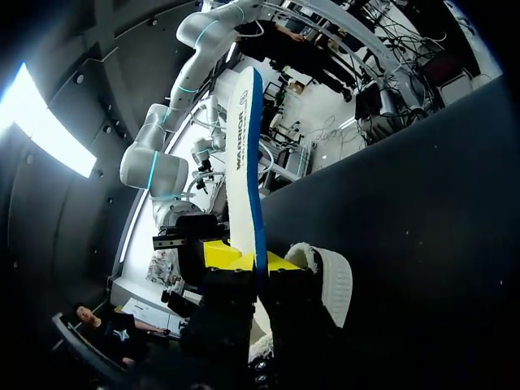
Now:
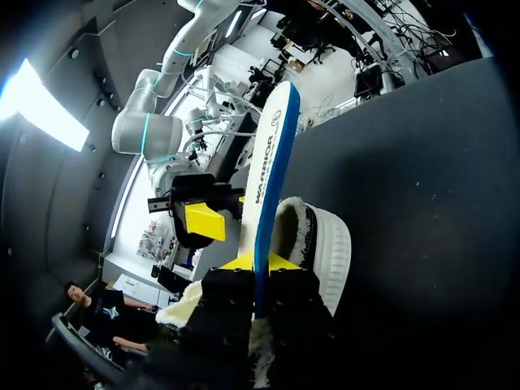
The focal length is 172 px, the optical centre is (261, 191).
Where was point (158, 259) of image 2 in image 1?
[167, 284]
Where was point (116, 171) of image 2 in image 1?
[124, 196]
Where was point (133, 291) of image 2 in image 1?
[142, 315]
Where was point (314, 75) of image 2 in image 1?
[315, 96]
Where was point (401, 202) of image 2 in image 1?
[393, 254]
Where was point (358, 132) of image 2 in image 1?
[359, 183]
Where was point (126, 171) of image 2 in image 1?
[134, 198]
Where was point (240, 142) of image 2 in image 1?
hidden
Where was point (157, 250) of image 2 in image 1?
[166, 276]
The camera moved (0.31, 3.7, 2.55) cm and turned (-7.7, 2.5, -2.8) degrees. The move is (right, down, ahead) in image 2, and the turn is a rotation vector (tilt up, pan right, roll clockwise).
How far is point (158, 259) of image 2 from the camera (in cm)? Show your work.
Same point in image 1: (167, 284)
Lens distortion: too large to triangulate
Depth ≈ 360.5 cm
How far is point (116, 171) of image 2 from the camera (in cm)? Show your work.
Same point in image 1: (124, 196)
Lens distortion: too large to triangulate
Depth ≈ 290.8 cm
